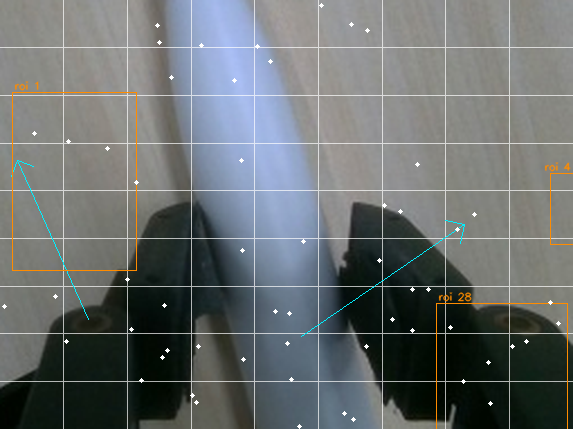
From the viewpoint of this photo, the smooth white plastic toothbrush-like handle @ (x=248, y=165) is 8.8 centimeters away.
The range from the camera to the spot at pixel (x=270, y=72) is 9.1 centimeters.
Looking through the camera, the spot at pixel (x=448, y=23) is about 13.0 centimeters away.
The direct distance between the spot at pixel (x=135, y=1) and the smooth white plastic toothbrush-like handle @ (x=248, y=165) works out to 5.6 centimeters.
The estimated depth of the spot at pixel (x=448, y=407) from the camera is 7.6 centimeters.
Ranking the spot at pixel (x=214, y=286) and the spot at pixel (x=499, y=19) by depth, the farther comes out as the spot at pixel (x=499, y=19).
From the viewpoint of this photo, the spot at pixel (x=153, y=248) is 7.8 centimeters away.
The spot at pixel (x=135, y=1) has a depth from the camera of 11.1 centimeters.
